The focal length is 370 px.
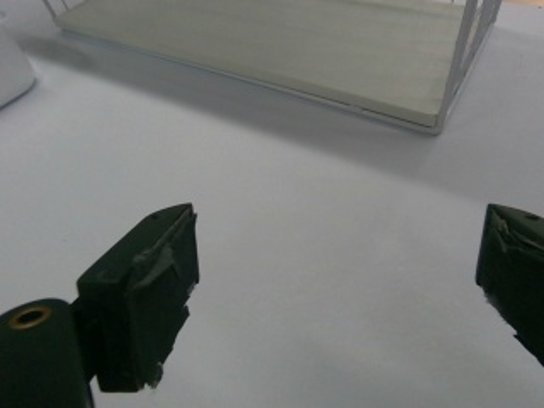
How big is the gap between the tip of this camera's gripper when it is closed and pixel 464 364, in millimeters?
97

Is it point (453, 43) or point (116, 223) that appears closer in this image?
point (116, 223)

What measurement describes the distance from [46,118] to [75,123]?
29mm

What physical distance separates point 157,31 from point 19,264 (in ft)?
0.756

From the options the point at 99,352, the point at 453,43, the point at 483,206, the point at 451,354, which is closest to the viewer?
the point at 99,352

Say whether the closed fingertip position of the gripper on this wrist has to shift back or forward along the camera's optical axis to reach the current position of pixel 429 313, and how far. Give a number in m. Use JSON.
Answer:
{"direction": "forward", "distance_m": 0.055}

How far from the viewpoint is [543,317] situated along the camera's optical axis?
6.9 cm

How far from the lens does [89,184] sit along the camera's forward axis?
0.253 metres

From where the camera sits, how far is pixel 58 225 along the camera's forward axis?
235 millimetres

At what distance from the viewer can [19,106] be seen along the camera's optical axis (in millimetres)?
321

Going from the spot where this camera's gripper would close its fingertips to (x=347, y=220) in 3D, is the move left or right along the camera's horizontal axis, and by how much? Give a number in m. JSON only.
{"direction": "right", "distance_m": 0.024}

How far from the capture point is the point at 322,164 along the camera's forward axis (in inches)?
9.19

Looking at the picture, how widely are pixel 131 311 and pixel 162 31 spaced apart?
335mm

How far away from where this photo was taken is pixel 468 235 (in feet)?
0.613

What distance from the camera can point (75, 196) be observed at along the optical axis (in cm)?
24.8

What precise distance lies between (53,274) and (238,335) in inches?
4.44

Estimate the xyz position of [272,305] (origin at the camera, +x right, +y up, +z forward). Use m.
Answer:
(0.001, -0.049, 0.182)

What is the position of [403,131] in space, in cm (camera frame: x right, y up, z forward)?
(8.8, 4.8, 24.0)

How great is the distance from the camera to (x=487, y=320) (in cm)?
16.0

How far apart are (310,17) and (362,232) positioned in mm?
218

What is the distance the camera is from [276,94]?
284 mm

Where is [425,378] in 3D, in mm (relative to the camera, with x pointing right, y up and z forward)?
(65, -74, 150)

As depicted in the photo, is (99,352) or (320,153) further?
(320,153)

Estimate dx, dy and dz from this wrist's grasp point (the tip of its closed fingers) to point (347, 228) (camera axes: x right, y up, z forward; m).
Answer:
(0.023, -0.007, 0.090)

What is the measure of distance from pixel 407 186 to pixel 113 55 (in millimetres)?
297

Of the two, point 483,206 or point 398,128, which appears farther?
point 398,128

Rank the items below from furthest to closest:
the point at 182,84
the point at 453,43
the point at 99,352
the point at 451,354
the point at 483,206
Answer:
the point at 182,84 > the point at 453,43 > the point at 483,206 > the point at 451,354 > the point at 99,352
